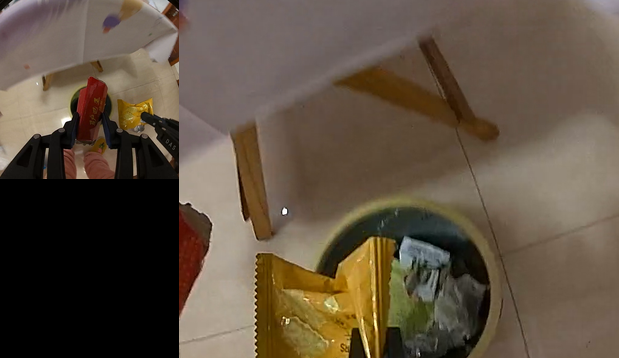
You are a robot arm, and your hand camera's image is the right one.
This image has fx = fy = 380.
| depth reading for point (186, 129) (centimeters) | 20 |
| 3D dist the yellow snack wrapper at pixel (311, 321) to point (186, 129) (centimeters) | 14 |
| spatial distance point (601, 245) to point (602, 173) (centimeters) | 14 |
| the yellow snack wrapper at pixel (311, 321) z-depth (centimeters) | 13 |
